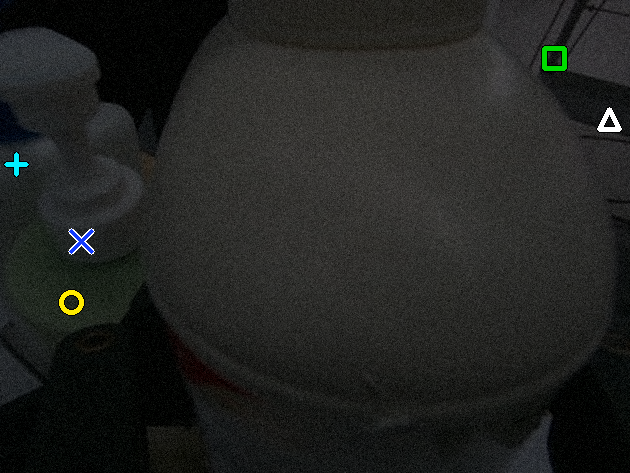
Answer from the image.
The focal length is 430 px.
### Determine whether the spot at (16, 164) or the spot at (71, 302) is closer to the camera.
The spot at (71, 302)

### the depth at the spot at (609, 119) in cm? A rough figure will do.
137cm

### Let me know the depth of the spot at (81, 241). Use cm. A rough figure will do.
14cm

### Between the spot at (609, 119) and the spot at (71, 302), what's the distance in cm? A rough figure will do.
162cm

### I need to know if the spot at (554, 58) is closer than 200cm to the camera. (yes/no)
Yes

